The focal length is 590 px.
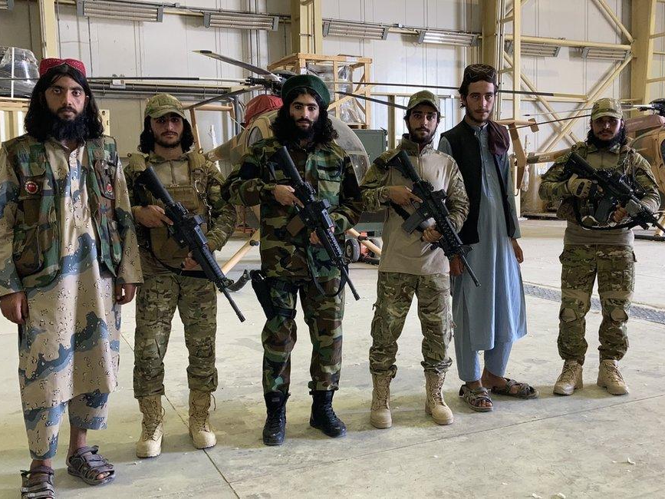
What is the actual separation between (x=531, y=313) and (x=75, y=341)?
4.23 m

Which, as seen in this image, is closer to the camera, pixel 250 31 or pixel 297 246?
pixel 297 246

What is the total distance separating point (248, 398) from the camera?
346 centimetres

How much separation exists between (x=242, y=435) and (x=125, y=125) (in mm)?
11018

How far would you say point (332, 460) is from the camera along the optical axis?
2641mm

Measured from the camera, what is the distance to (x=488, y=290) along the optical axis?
320 cm

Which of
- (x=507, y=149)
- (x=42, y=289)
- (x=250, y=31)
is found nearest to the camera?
(x=42, y=289)

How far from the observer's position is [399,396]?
137 inches

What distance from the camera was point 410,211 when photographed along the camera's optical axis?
2.99 meters

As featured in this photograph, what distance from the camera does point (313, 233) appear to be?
2.69 meters

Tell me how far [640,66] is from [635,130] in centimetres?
740

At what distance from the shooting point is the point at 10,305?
222 cm

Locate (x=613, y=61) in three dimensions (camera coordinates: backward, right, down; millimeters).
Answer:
(-17695, 8291, -5543)

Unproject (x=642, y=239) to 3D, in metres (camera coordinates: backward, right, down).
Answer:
(-10.88, 5.62, -0.17)

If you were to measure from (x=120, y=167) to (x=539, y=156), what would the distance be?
13546 mm

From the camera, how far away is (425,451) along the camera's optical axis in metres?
2.72

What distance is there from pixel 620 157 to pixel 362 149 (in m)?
4.03

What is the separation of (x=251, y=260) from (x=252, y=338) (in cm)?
431

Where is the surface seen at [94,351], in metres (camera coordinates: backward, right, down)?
(-2.38, -0.96, 0.41)

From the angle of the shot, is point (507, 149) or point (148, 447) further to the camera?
point (507, 149)

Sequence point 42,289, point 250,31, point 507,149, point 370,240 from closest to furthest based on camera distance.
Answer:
point 42,289 → point 507,149 → point 370,240 → point 250,31

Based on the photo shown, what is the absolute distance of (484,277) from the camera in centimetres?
321

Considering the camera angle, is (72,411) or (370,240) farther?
(370,240)
